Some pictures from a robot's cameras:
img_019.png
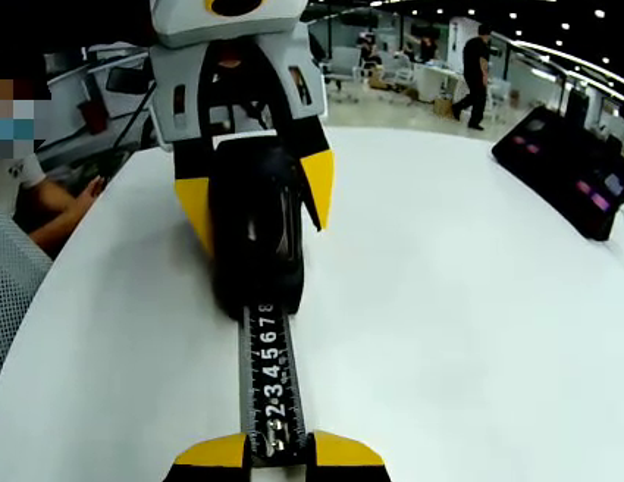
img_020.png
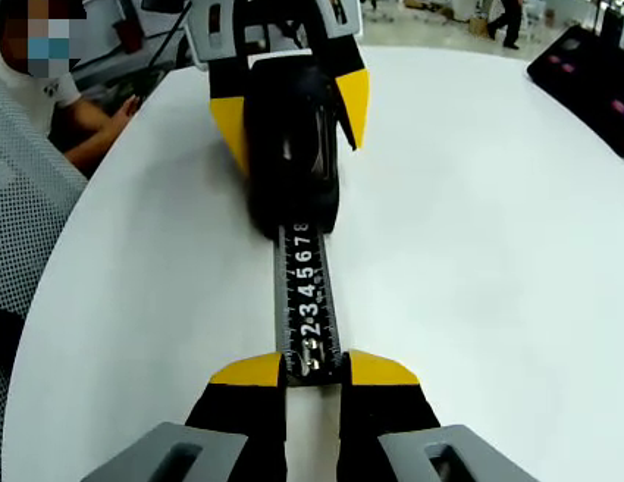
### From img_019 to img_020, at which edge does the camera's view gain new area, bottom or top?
bottom

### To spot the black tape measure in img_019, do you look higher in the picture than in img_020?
no

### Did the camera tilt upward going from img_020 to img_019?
yes

